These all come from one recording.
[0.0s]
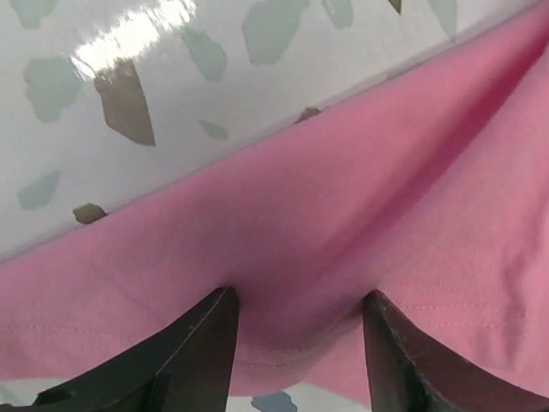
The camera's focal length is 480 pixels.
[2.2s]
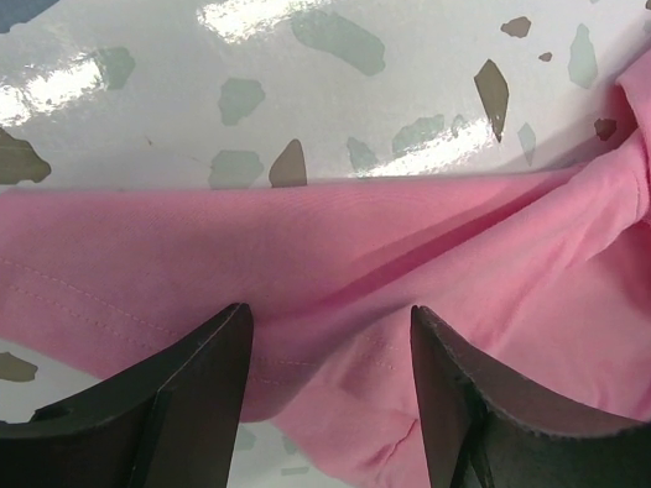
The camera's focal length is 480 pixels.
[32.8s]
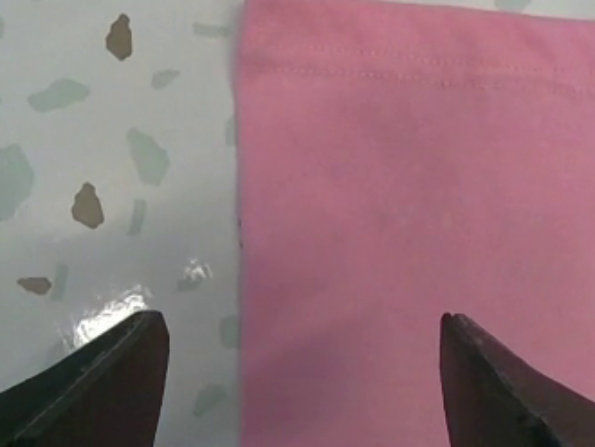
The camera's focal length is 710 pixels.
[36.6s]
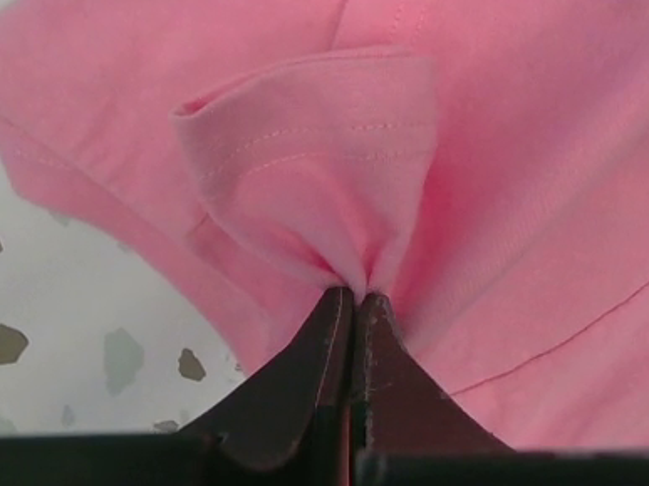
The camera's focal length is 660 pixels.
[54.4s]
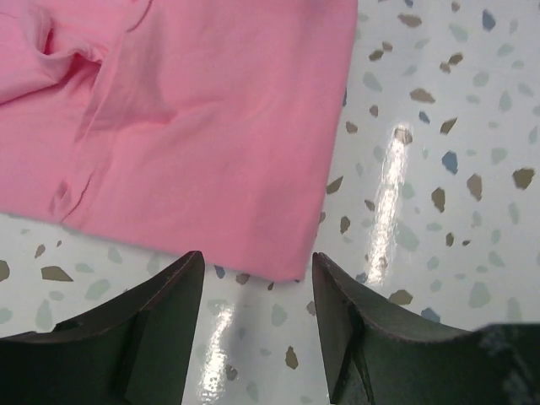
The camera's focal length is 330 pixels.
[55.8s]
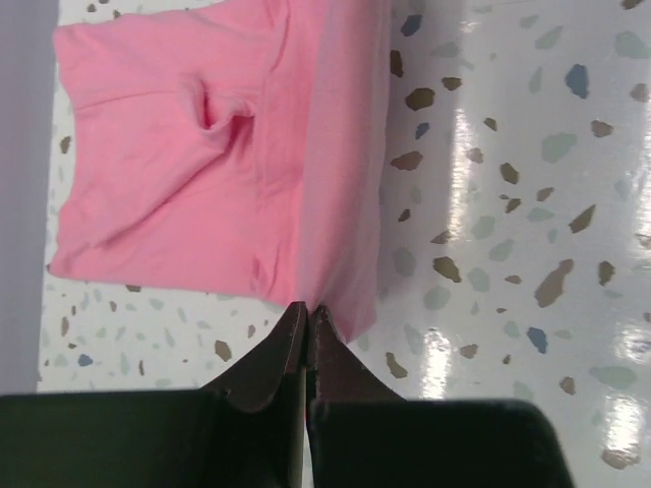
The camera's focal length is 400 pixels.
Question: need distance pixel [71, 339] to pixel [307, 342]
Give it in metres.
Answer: 0.390

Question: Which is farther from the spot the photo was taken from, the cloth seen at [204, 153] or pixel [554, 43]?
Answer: cloth seen at [204, 153]

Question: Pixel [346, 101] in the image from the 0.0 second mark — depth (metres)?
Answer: 0.130

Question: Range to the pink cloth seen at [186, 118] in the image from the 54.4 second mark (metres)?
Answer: 0.271

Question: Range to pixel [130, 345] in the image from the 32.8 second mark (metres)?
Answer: 0.123

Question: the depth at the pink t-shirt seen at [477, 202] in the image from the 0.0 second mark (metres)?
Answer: 0.141

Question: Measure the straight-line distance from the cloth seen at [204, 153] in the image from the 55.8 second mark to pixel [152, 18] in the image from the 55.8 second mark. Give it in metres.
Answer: 0.140

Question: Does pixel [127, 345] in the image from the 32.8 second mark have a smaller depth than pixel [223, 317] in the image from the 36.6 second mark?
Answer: Yes.

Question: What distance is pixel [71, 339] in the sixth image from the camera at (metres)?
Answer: 0.396

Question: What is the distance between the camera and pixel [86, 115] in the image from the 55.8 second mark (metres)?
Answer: 0.381

